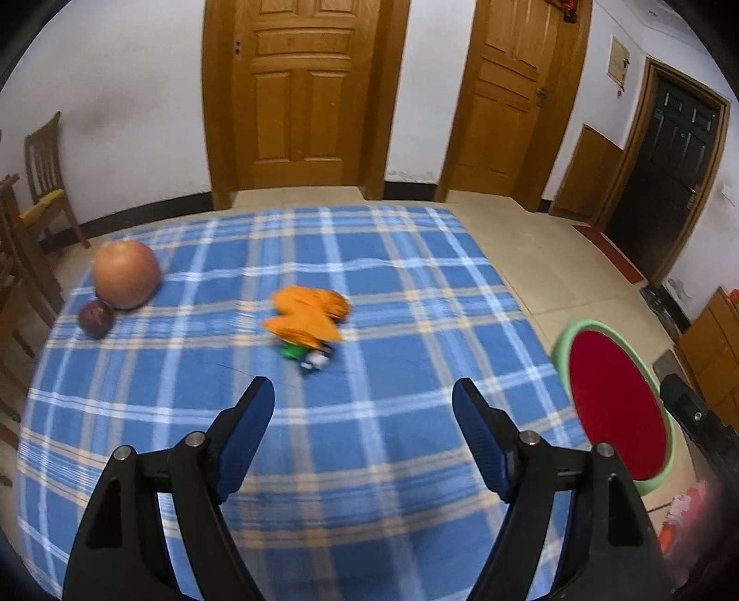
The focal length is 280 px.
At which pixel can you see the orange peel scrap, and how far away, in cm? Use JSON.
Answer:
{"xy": [307, 319], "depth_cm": 19.6}

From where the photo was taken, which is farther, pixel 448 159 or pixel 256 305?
pixel 448 159

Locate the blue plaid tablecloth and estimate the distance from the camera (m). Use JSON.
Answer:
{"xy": [416, 301], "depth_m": 0.261}

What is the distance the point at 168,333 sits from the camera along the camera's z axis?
205 millimetres

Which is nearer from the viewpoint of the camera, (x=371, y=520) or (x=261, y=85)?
(x=371, y=520)

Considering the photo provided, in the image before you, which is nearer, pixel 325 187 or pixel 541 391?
pixel 541 391

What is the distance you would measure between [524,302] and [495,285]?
102.9cm

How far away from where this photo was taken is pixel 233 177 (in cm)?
144.3

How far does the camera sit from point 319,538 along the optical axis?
12.3 cm

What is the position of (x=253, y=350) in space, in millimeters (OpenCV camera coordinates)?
(-87, 35, 207)

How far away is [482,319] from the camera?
25.3 cm

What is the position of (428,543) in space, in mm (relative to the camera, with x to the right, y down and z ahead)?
(38, 144, 124)

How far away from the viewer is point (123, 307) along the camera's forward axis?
20.2cm

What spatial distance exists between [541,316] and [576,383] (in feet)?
3.29

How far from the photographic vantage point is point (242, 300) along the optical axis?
0.24 metres

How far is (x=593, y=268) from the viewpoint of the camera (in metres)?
1.49

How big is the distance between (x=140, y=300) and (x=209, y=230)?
136 mm

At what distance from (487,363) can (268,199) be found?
1.59 meters

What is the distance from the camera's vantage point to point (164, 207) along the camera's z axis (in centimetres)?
125.9
